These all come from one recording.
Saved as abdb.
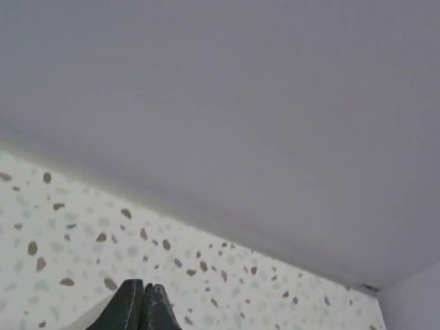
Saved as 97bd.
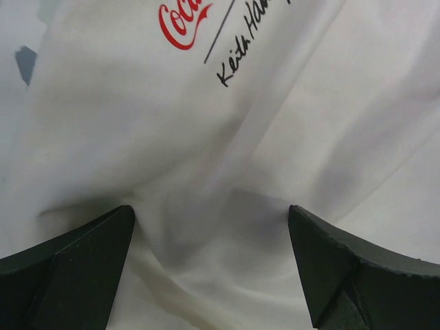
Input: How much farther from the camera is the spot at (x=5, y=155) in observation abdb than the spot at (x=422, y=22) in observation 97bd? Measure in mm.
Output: 480
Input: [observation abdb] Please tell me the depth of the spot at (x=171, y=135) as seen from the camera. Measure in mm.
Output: 682
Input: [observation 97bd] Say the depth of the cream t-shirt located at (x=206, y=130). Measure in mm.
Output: 136
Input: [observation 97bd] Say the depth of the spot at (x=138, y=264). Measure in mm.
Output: 153
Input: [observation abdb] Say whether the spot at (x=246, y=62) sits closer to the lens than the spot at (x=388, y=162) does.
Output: yep
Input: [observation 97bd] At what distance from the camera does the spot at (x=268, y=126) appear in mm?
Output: 148
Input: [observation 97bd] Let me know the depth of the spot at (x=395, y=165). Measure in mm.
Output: 165
